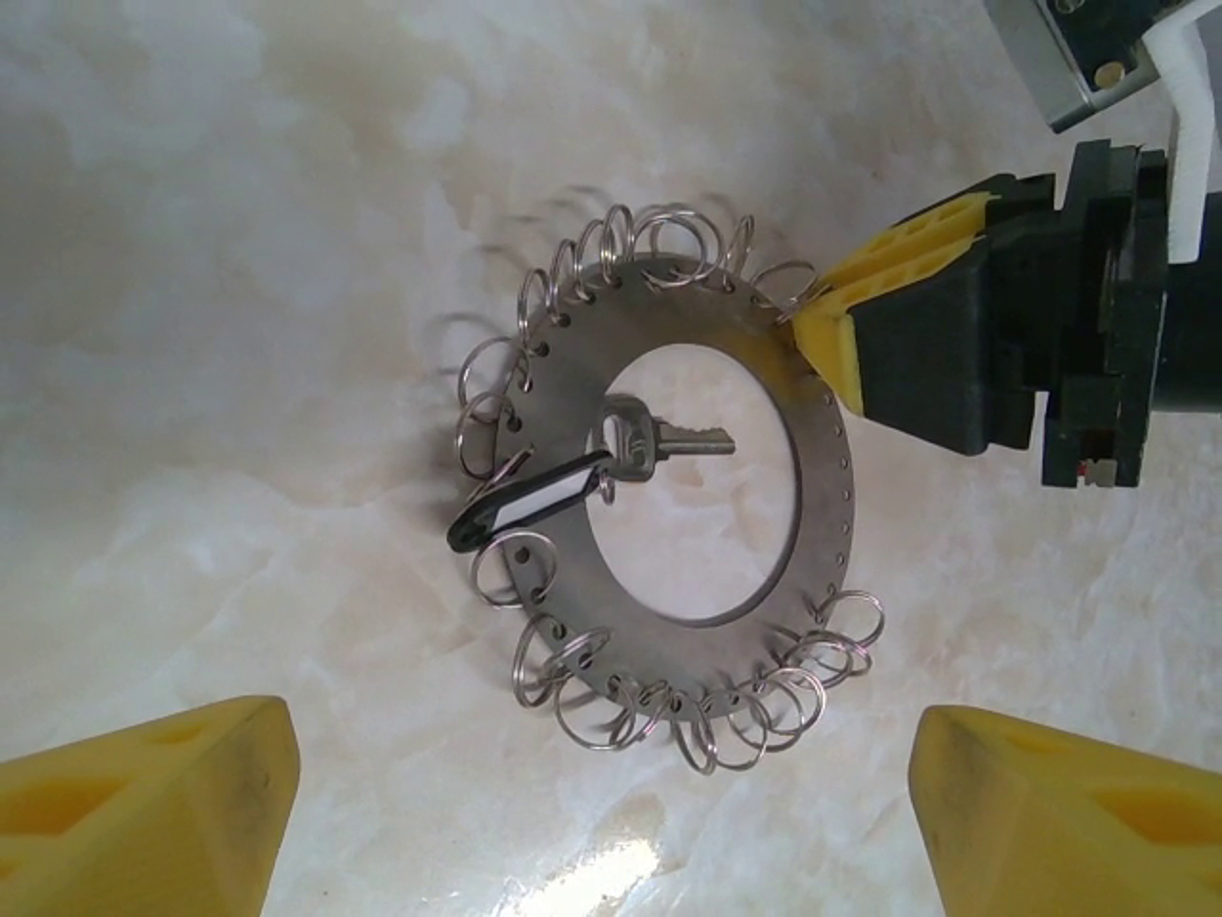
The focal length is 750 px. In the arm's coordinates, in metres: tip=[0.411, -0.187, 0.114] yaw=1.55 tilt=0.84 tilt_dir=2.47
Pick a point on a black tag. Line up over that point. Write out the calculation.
Black tag: pixel (526, 505)
Going straight down, the gripper lands at: (364, 672)
Error right in the picture: about 0.031 m
Error up in the picture: about 0.040 m
Picture right, in the arm's axes = (cos(yaw), sin(yaw)) = (cos(1.55), sin(1.55)) = (0.021, 1.000)
Picture up, in the arm's axes = (-sin(yaw), cos(yaw)) = (-1.000, 0.021)
Move = error right * picture right + error up * picture up = 0.031 * (0.021, 1.000) + 0.040 * (-1.000, 0.021) = (-0.039, 0.032) m
Target = tip + move = (0.411, -0.187) + (-0.039, 0.032) = (0.372, -0.155) m
Distance to move = sqrt((-0.039)^2 + 0.032^2) = 0.050 m
Lined up before the move (within 0.02 m)? 0.050 >= 0.02, so no
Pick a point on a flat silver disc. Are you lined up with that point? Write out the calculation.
Flat silver disc: pixel (825, 520)
Going straight down, the gripper lands at: (364, 672)
Error right in the picture: about 0.156 m
Error up in the picture: about 0.045 m
Picture right, in the arm's axes = (cos(yaw), sin(yaw)) = (cos(1.55), sin(1.55)) = (0.021, 1.000)
Picture up, in the arm's axes = (-sin(yaw), cos(yaw)) = (-1.000, 0.021)
Move = error right * picture right + error up * picture up = 0.156 * (0.021, 1.000) + 0.045 * (-1.000, 0.021) = (-0.042, 0.157) m
Target = tip + move = (0.411, -0.187) + (-0.042, 0.157) = (0.369, -0.030) m
Distance to move = sqrt((-0.042)^2 + 0.157^2) = 0.163 m
Lined up (within 0.02 m)? 0.163 >= 0.02, so no
